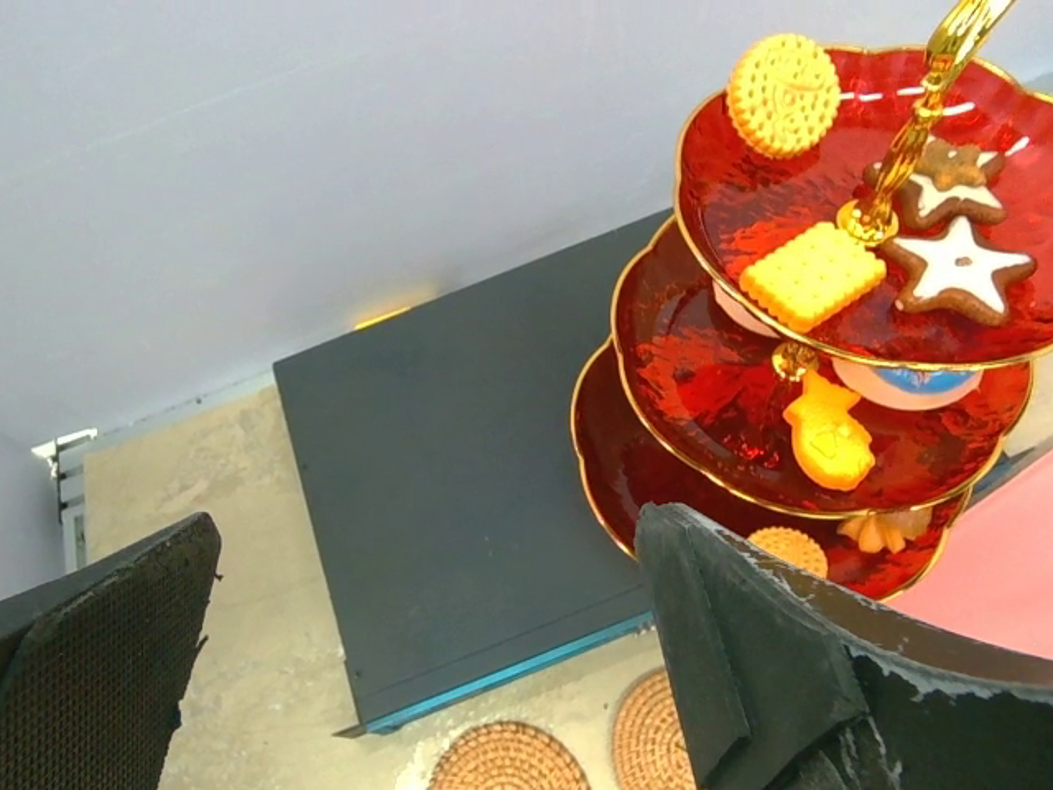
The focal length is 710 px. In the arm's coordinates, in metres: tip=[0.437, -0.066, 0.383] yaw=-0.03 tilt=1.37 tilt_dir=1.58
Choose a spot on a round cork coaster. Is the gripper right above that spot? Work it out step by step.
Round cork coaster: pixel (507, 756)
Where the gripper would land: (553, 723)
Gap right in the image: about -0.030 m
Gap up in the image: about -0.019 m
Image right, in the arm's axes = (cos(yaw), sin(yaw)) = (cos(-0.03), sin(-0.03)) = (1.000, -0.030)
Image up, in the arm's axes = (-sin(yaw), cos(yaw)) = (0.030, 1.000)
Move = gap right * image right + gap up * image up = -0.030 * (1.000, -0.030) + (-0.019) * (0.030, 1.000) = (-0.031, -0.018) m
New position = tip + move = (0.437, -0.066) + (-0.031, -0.018) = (0.406, -0.084) m
Length of the move = sqrt((-0.031)^2 + (-0.018)^2) = 0.036 m
Lined up (within 0.02 m)? 0.036 >= 0.02, so no
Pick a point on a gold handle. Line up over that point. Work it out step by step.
Gold handle: pixel (956, 40)
Where the gripper would land: (553, 723)
Gap right in the image: about 0.143 m
Gap up in the image: about 0.130 m
Image right, in the arm's axes = (cos(yaw), sin(yaw)) = (cos(-0.03), sin(-0.03)) = (1.000, -0.030)
Image up, in the arm's axes = (-sin(yaw), cos(yaw)) = (0.030, 1.000)
Move = gap right * image right + gap up * image up = 0.143 * (1.000, -0.030) + 0.130 * (0.030, 1.000) = (0.147, 0.126) m
New position = tip + move = (0.437, -0.066) + (0.147, 0.126) = (0.584, 0.060) m
Length of the move = sqrt(0.147^2 + 0.126^2) = 0.194 m
Lined up before the move (within 0.02 m)? 0.194 >= 0.02, so no
